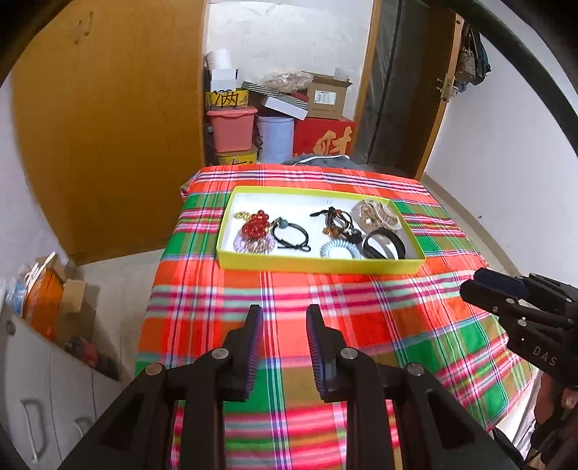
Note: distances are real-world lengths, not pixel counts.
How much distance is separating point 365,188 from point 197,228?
0.356 m

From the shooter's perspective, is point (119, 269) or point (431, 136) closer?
point (119, 269)

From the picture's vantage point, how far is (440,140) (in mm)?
1484

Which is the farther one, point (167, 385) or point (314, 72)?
point (314, 72)

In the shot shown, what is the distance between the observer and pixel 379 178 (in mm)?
502

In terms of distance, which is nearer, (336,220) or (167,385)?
(167,385)

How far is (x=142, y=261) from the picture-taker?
33.91 inches

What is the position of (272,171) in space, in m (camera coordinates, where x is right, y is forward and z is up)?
(-0.030, 0.457, 0.175)

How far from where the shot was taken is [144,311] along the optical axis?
0.705 meters

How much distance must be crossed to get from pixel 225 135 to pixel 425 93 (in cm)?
180.1

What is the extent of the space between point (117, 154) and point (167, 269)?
611 mm

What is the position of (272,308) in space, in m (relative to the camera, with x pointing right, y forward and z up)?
(-0.016, 0.236, -0.061)

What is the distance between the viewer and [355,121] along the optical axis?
1.250 meters

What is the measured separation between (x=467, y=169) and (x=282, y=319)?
2.027 metres

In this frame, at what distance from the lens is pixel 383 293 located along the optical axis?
0.262 meters

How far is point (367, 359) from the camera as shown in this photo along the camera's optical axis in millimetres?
73

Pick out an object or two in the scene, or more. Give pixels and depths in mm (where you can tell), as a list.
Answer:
- black hair tie (293, 235)
- yellow-rimmed tray (318, 264): 259 mm
- desk (224, 296): 240 mm
- black band (383, 242)
- blue coil tie (338, 249)

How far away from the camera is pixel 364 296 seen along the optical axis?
257 millimetres
